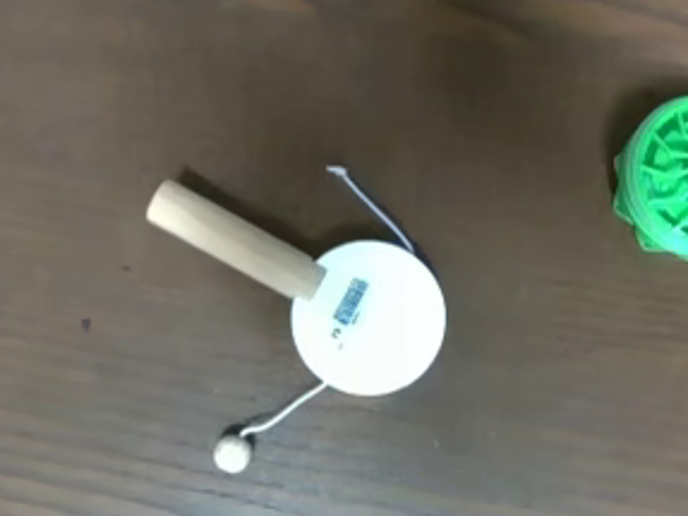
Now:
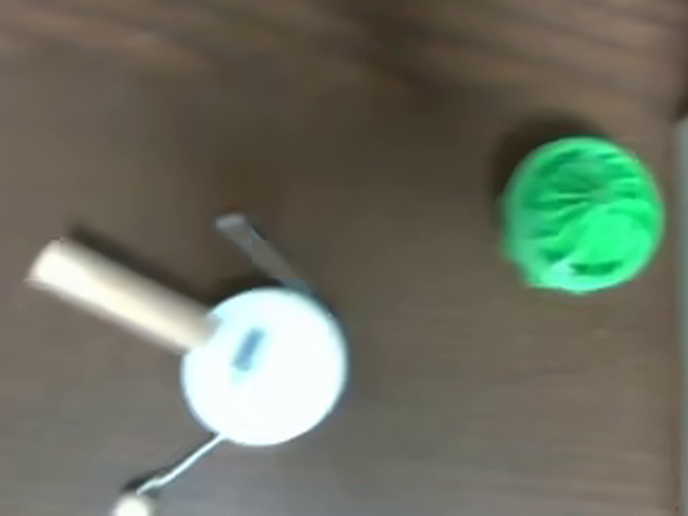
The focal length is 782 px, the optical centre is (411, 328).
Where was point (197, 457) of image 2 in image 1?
[298, 404]
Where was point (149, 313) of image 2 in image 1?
[256, 262]
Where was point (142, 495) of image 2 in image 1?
[242, 440]
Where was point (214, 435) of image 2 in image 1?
[316, 383]
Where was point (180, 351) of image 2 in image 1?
[285, 299]
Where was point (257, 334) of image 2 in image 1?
[361, 286]
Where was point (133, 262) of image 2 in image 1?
[237, 207]
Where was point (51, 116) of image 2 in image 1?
[161, 57]
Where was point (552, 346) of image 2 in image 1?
[659, 312]
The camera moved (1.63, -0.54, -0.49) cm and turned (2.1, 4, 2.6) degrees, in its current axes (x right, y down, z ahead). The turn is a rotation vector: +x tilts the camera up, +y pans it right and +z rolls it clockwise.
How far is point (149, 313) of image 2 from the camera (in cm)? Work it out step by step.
Match in image 1: (256, 262)
Lens distortion: small
Without the rotation = (256, 262) rotated by (-2.1, -4, -2.6) degrees = (197, 298)
Shift in x = 197 - 149 = 48 px
Pixels from centre = 197 - 411 = -214 px
Depth = (focal length × move right - pixels from centre × move ahead) / shift = (782 × 1.63 - (-214) × (-0.49)) / 48 = (1274.66 - 104.86) / 48 = 1169.8 / 48 = 24.4 cm
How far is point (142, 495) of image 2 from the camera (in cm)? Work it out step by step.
Match in image 1: (242, 440)
Lens distortion: small
Without the rotation = (242, 440) rotated by (-2.1, -4, -2.6) degrees = (189, 481)
Shift in x = 189 - 142 = 47 px
Pixels from centre = 189 - 411 = -222 px
Depth = (focal length × move right - pixels from centre × move ahead) / shift = (782 × 1.63 - (-222) × (-0.49)) / 47 = (1274.66 - 108.78) / 47 = 1165.88 / 47 = 24.8 cm
